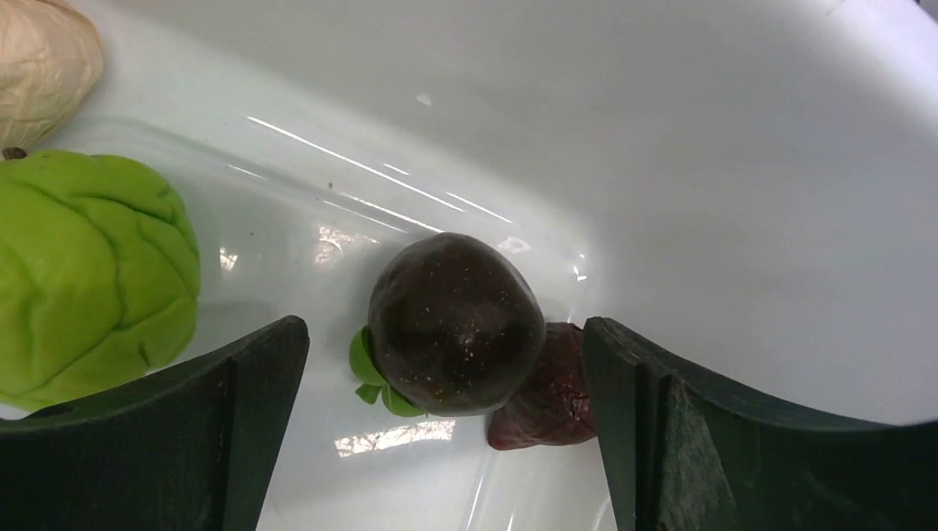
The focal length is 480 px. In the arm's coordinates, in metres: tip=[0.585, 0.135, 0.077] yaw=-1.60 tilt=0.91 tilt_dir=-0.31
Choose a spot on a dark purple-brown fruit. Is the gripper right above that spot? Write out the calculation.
Dark purple-brown fruit: pixel (452, 322)
Going straight down, the gripper lands at: (443, 325)
Error right in the image ≈ 0.002 m
Error up in the image ≈ 0.001 m
Image right, in the arm's axes = (cos(yaw), sin(yaw)) = (cos(-1.60), sin(-1.60)) = (-0.029, -1.000)
Image up, in the arm's axes = (-sin(yaw), cos(yaw)) = (1.000, -0.029)
Move = error right × image right + error up × image up = 0.002 × (-0.029, -1.000) + 0.001 × (1.000, -0.029) = (0.001, -0.002) m
New position = tip + move = (0.585, 0.135) + (0.001, -0.002) = (0.586, 0.133) m
Distance to move = √(0.001² + (-0.002)²) = 0.002 m
Lined up (within 0.02 m)? 0.002 < 0.02, so yes
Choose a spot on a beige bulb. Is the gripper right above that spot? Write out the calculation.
Beige bulb: pixel (38, 61)
Going straight down, the gripper lands at: (443, 325)
Error right in the image ≈ -0.107 m
Error up in the image ≈ 0.073 m
Image right, in the arm's axes = (cos(yaw), sin(yaw)) = (cos(-1.60), sin(-1.60)) = (-0.029, -1.000)
Image up, in the arm's axes = (-sin(yaw), cos(yaw)) = (1.000, -0.029)
Move = error right × image right + error up × image up = -0.107 × (-0.029, -1.000) + 0.073 × (1.000, -0.029) = (0.076, 0.105) m
New position = tip + move = (0.585, 0.135) + (0.076, 0.105) = (0.661, 0.240) m
Distance to move = √(0.076² + 0.105²) = 0.130 m
Lined up (within 0.02 m)? 0.130 ≥ 0.02, so no
